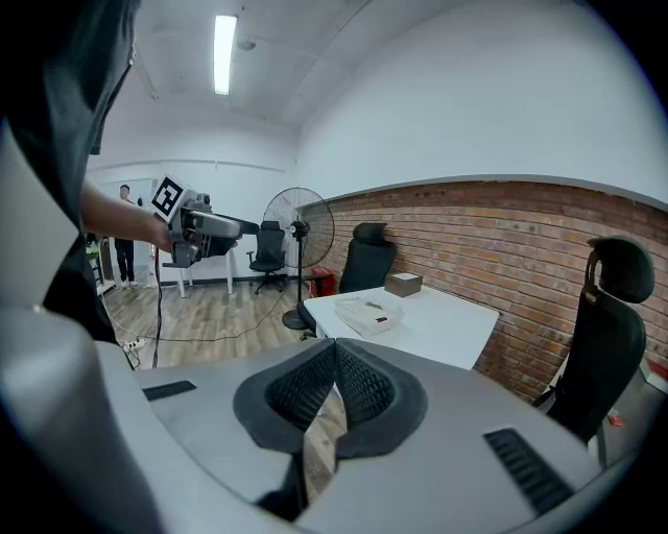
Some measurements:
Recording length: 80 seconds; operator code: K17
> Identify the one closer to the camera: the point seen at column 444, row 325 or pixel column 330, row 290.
Looks like the point seen at column 444, row 325.
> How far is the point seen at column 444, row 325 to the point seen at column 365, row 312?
Somewhere around 0.34 m.
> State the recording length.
80 seconds
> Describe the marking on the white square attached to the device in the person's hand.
It has a black-and-white blocky pattern, like a square fiducial marker.
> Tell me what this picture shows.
A wide-angle view from a gripper shows an office-like room with a brick-patterned wall, a white table, black chairs and a person holding a handheld device.
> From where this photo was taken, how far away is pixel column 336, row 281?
I'd estimate 2.02 m.
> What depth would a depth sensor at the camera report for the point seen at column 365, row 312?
Somewhere near 0.52 m.
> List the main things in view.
In view are gripper jaws, a white table, a brown box, a white packet, black office chairs, a standing fan, a handheld device with a marker, and people.
